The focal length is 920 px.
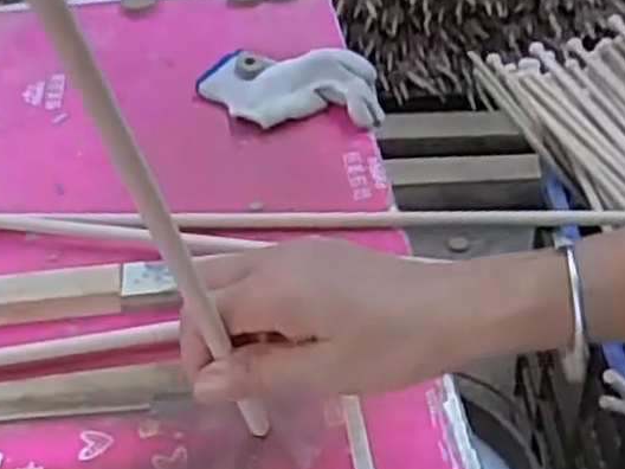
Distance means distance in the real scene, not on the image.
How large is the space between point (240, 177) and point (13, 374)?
0.223 meters

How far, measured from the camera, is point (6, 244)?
24.79 inches

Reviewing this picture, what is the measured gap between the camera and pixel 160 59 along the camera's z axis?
82.4 centimetres

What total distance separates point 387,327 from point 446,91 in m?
1.434

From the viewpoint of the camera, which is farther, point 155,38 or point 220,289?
point 155,38

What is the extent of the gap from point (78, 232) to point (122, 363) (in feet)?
0.412

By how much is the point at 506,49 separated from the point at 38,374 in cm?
138.2

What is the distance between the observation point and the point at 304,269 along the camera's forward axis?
40.3 cm

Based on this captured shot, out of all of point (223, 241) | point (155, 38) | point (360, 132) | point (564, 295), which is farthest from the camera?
point (155, 38)

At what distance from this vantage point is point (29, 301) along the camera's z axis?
561 mm

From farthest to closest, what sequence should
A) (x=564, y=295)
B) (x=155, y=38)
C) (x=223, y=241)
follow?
(x=155, y=38)
(x=223, y=241)
(x=564, y=295)

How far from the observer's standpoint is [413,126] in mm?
1697

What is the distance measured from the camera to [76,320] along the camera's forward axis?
560mm

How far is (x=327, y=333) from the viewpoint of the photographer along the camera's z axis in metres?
0.389

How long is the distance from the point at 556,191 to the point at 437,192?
524 millimetres

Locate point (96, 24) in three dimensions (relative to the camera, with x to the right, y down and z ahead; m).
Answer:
(-0.207, -0.201, 0.877)

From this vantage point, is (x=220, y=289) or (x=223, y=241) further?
(x=223, y=241)

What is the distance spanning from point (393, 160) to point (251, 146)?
94.5 centimetres

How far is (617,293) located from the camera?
1.288 feet

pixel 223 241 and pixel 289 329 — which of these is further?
pixel 223 241

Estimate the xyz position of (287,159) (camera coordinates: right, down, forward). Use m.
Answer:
(-0.020, -0.057, 0.693)

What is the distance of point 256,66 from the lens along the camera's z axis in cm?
76.4

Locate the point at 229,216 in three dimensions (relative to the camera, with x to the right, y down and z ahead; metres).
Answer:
(-0.058, -0.012, 0.629)
